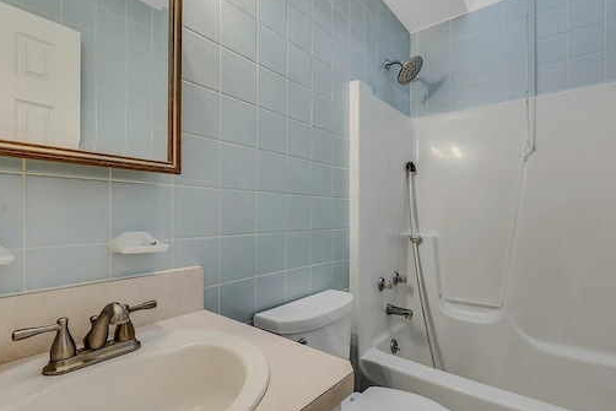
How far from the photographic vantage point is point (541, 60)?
5.60ft

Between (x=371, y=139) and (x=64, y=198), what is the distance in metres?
1.25

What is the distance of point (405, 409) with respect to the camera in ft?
3.42

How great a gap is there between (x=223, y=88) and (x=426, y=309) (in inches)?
62.5

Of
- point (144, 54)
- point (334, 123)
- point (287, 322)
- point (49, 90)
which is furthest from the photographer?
point (334, 123)

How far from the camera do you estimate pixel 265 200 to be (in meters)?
1.09

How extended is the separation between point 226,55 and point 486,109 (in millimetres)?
1442

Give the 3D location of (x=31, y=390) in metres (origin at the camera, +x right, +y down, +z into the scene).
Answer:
(-0.43, 0.29, 0.51)

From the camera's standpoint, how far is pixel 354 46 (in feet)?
5.08

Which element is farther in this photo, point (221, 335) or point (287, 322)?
point (287, 322)

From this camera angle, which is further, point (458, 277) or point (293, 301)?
point (458, 277)

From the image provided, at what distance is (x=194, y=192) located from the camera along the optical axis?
0.90m

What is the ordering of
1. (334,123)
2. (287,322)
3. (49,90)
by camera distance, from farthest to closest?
(334,123) > (287,322) > (49,90)

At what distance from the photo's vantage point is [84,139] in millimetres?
692

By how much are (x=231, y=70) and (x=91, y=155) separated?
0.49 meters

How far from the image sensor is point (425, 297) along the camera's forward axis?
1.81m

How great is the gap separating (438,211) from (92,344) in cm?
173

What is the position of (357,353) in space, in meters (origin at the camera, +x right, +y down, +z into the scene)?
(0.22, 0.66, 1.38)

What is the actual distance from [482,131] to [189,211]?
5.28ft

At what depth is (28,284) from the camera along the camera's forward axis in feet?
2.07

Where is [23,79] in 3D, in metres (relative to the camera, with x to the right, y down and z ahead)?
(-0.53, -0.24, 0.63)

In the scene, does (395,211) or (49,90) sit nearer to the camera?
(49,90)

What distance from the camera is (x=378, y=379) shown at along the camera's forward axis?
1.31 m
